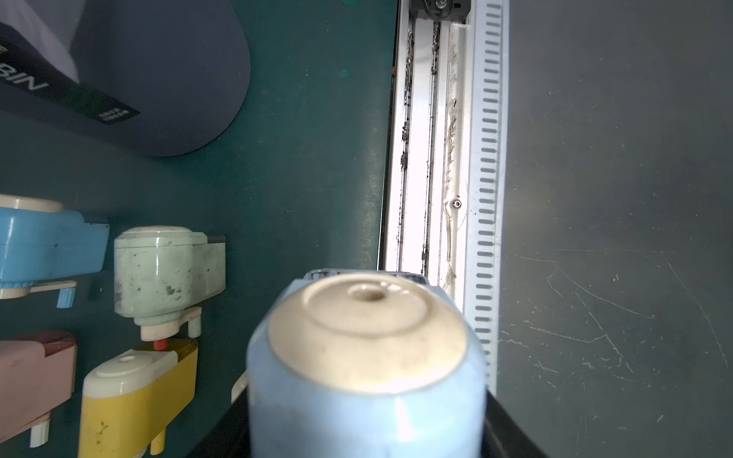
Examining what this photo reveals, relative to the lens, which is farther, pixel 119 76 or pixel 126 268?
pixel 126 268

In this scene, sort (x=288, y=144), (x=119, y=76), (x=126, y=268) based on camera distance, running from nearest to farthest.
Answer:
(x=119, y=76), (x=126, y=268), (x=288, y=144)

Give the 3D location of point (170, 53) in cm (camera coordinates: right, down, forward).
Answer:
(-13.4, -11.2, 17.0)

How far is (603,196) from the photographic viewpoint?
0.296 metres

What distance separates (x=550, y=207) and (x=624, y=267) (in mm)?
103

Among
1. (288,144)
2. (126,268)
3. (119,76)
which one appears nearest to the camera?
(119,76)

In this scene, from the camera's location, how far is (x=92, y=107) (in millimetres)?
167

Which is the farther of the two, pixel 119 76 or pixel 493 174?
pixel 493 174

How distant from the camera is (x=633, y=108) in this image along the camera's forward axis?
0.302 metres

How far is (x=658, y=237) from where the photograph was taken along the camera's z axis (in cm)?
29.7

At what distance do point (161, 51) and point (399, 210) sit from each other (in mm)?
230

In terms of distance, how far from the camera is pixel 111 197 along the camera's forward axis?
0.275 m

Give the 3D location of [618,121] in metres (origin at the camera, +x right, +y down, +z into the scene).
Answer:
(0.292, -0.117, 0.301)

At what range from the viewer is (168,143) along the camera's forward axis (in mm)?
246

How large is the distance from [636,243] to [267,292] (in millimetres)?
415

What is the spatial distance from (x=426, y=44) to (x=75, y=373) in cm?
50.9

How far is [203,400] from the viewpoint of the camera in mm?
272

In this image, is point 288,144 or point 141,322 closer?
point 141,322

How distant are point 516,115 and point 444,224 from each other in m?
0.145

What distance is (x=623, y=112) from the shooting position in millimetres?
301

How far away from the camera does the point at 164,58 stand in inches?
6.62

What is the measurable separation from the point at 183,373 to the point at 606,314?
1.457 feet

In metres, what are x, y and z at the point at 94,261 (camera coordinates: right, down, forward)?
(-0.277, 0.031, 0.257)
